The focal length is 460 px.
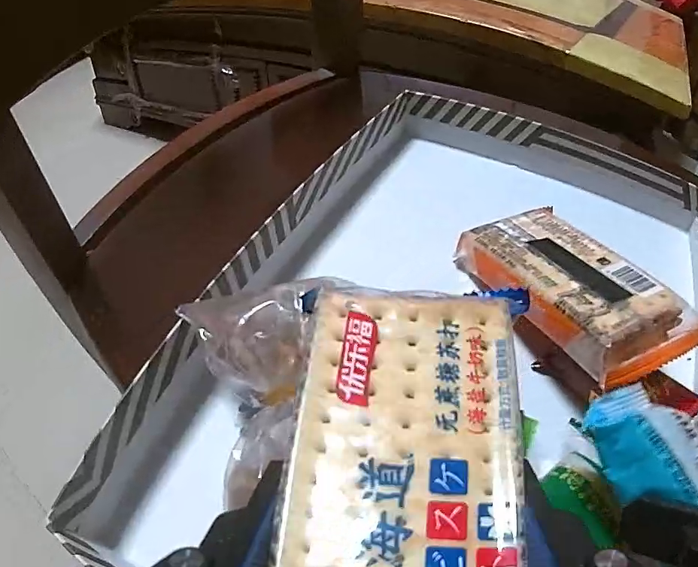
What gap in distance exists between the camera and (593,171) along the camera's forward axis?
0.273 metres

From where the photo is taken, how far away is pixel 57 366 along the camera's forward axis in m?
0.762

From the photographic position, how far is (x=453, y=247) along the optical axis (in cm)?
24.8

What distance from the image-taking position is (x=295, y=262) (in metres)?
0.240

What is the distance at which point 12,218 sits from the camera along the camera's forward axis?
0.694 ft

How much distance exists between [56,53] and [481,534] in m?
0.302

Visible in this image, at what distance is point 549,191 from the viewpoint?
0.928 feet

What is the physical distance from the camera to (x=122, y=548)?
14.5 centimetres

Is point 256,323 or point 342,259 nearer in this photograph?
point 256,323

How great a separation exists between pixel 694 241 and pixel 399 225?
0.643ft

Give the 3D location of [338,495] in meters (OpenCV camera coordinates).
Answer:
(-0.003, 0.045, 0.092)

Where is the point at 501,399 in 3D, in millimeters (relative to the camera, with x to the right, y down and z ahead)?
(38, 28, 107)

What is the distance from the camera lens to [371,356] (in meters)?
0.117

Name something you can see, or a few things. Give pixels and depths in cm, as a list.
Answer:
- orange-wrapped cracker pack (583, 300): 16.8 cm

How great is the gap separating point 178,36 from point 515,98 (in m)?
0.739

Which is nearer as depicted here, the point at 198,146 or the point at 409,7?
the point at 198,146

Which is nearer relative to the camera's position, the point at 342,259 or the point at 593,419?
the point at 593,419

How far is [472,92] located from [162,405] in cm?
36.5
